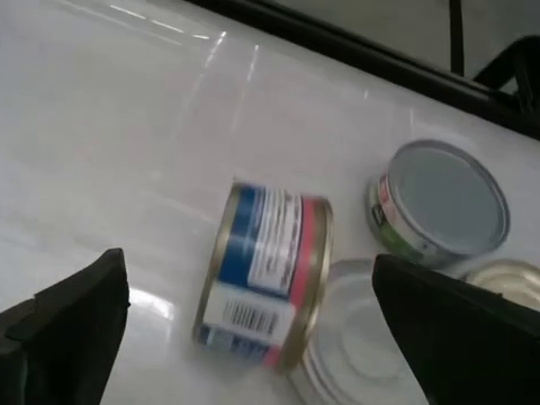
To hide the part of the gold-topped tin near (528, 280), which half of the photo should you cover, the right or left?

Right

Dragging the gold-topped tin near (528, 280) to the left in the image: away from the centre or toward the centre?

Toward the centre

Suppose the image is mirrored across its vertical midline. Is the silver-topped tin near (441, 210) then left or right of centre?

Left

